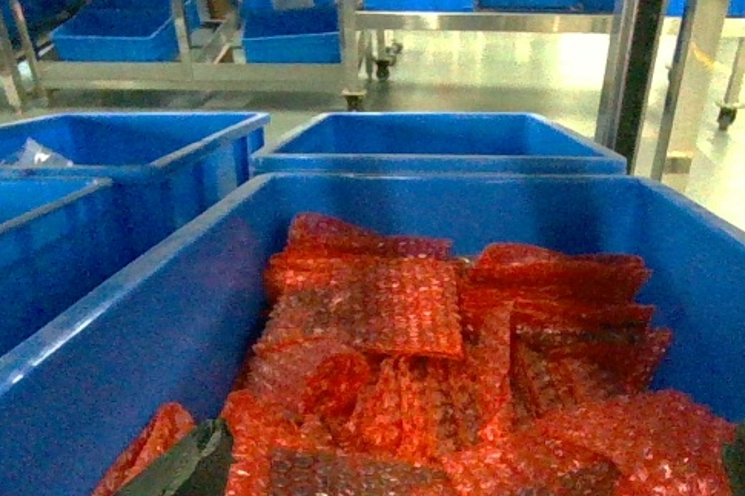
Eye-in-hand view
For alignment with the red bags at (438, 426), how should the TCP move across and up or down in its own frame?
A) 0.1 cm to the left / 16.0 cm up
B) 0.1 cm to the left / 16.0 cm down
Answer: B) 0.1 cm to the left / 16.0 cm down
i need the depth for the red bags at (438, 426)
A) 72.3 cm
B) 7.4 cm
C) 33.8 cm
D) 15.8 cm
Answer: C) 33.8 cm
